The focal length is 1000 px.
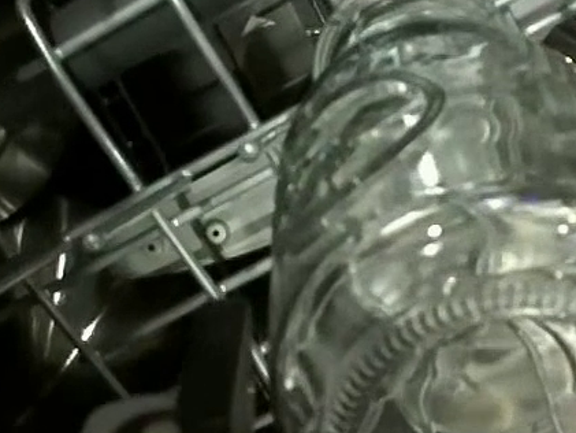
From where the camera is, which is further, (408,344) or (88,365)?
(88,365)

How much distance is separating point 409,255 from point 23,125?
0.195 metres

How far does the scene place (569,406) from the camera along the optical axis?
0.148m

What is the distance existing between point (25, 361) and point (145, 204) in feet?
0.303

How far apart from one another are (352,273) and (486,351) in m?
0.023

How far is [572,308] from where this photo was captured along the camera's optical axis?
141mm

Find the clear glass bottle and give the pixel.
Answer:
(487, 266)

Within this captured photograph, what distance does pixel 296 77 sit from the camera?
32.7 centimetres

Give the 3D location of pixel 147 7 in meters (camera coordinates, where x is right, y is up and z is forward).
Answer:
(-0.040, 0.060, 0.292)

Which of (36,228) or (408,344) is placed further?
(36,228)

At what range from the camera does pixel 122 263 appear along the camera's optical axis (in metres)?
0.342

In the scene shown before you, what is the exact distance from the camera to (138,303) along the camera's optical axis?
34.6cm

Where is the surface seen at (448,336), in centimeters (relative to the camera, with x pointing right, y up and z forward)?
(2.3, -1.7, 14.5)

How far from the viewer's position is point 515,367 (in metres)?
0.147

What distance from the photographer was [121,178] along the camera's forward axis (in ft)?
1.085

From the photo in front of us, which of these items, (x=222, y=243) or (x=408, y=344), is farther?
(x=222, y=243)

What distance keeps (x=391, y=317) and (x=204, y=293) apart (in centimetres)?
19.5

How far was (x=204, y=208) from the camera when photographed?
320mm
